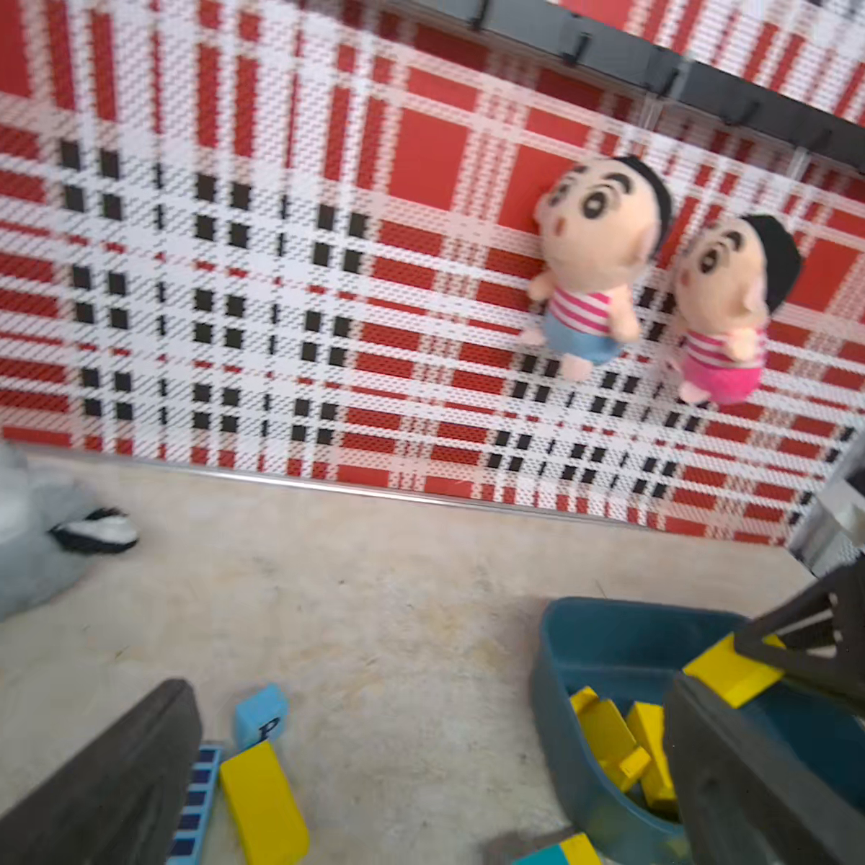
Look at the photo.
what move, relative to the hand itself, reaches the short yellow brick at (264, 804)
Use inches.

Left by 3.7 inches, down by 8.5 inches and forward by 3.7 inches

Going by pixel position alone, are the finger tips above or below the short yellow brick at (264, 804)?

Above

